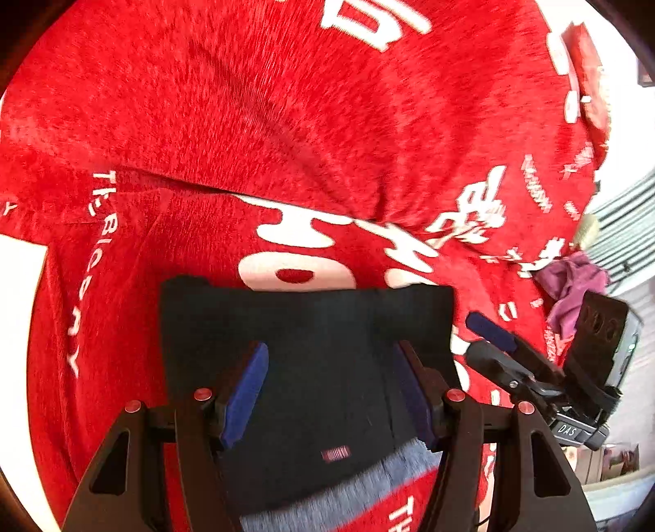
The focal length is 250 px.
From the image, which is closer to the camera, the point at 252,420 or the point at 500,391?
the point at 252,420

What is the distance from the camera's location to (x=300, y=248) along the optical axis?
0.985 ft

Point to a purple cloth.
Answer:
(573,282)

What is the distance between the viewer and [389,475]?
155mm

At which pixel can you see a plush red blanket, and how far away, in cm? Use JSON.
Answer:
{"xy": [287, 123], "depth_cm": 19.5}

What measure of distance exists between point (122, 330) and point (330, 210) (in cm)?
28.2

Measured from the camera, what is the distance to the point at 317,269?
296mm

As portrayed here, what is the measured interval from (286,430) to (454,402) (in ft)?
0.40

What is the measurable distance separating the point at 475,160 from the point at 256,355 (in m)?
0.37

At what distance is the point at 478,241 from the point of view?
45.9 centimetres

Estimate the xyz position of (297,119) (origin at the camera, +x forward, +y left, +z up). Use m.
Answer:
(0.193, 0.029, 0.143)

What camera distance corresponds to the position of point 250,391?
90mm

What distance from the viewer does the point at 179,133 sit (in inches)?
6.91

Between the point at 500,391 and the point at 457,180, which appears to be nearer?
the point at 457,180

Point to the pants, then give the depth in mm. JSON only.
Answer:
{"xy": [311, 348], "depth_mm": 183}

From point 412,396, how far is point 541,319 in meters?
1.00

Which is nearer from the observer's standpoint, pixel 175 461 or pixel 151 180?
pixel 175 461

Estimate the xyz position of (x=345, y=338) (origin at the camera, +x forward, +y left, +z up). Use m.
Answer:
(0.198, -0.013, -0.048)

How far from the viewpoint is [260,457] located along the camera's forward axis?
0.13 m

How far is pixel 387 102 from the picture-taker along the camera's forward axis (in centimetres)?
20.6
